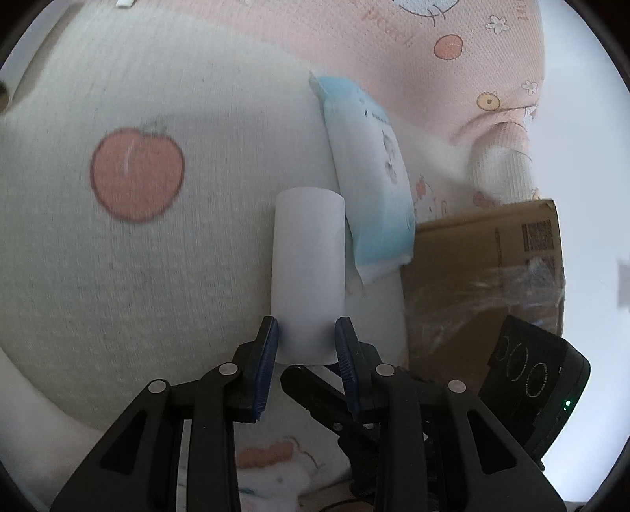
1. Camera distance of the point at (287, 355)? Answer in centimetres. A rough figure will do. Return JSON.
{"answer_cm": 12}
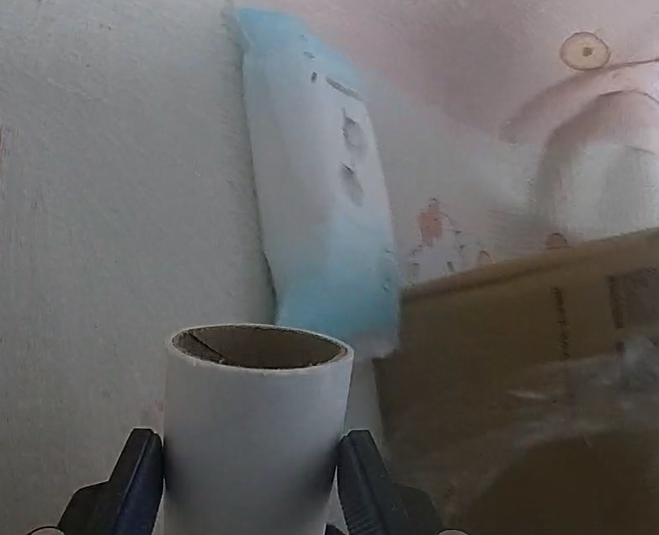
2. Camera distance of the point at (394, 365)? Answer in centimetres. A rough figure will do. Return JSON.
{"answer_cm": 30}
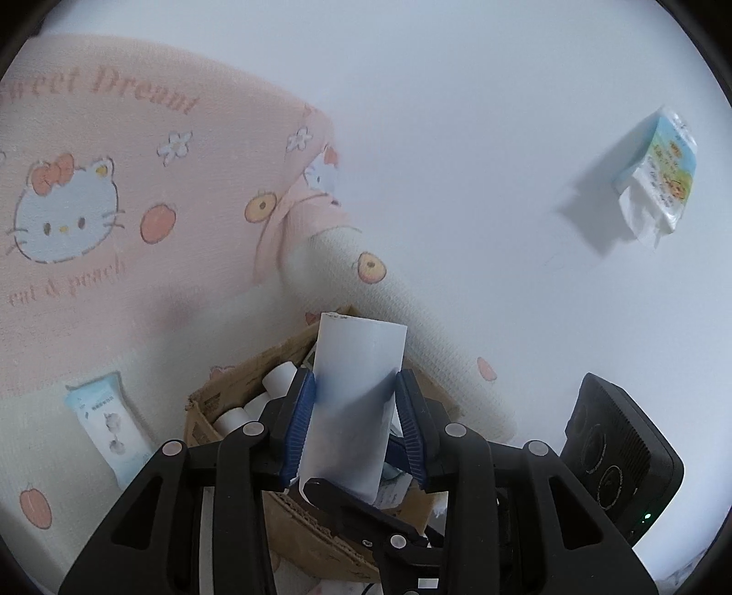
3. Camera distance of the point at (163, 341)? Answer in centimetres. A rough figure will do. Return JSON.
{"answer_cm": 38}
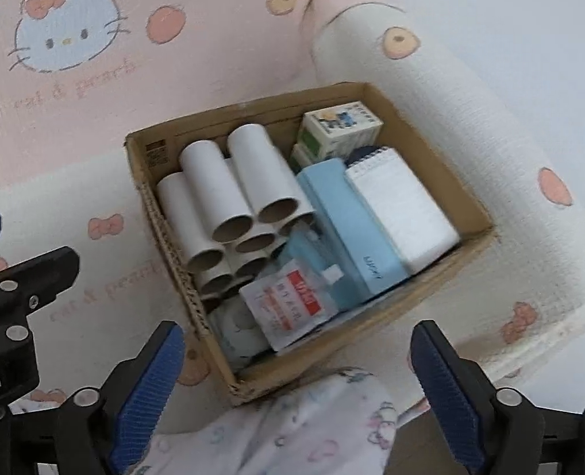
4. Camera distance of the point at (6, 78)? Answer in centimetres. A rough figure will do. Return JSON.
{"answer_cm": 37}
